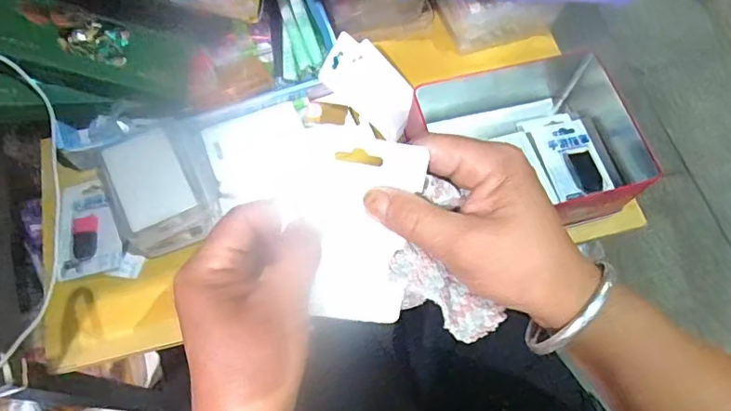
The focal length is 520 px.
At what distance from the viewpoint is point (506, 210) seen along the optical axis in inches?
9.65

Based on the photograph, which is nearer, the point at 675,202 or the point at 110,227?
the point at 110,227

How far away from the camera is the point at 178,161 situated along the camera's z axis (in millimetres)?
489

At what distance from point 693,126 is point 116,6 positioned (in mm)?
1216

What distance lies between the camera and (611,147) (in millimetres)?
548

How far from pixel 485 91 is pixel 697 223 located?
2.614 ft

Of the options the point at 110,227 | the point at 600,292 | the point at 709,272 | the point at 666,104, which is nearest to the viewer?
the point at 600,292

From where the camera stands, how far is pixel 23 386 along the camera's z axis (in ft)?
1.39

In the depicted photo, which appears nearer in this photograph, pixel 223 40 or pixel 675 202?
pixel 223 40

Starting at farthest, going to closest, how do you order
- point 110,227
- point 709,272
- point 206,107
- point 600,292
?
1. point 709,272
2. point 206,107
3. point 110,227
4. point 600,292

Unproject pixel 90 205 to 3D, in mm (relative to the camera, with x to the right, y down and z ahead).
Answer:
(-270, 0, 510)

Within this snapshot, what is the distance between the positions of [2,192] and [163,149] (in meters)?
0.16

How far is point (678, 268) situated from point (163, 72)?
3.526 feet

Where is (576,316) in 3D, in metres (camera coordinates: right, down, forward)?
(0.104, 0.055, 0.256)

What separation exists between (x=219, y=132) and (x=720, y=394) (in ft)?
1.50

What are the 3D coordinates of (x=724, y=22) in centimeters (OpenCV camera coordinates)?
(94.2, -47.9, 136.3)

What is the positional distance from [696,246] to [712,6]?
0.71 metres

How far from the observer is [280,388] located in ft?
0.75

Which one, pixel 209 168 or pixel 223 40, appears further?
pixel 223 40

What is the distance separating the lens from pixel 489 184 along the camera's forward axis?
25.3cm

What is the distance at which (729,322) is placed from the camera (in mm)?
1066

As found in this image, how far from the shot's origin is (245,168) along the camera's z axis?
522 millimetres

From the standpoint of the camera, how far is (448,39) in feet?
2.00
